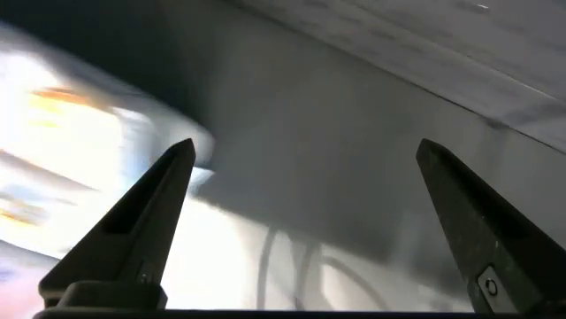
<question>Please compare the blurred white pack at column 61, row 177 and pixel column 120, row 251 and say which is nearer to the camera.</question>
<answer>Should be pixel column 120, row 251.</answer>
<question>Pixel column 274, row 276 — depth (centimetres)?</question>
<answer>It's roughly 21.7 cm from the lens.</answer>
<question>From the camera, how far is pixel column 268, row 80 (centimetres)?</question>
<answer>It's 23.3 cm away.</answer>
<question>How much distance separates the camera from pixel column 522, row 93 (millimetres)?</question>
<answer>It's roughly 214 mm from the lens.</answer>
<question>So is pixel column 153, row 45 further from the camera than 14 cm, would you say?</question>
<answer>Yep.</answer>
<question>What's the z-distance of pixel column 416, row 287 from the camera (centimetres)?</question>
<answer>It's about 23.1 cm away.</answer>
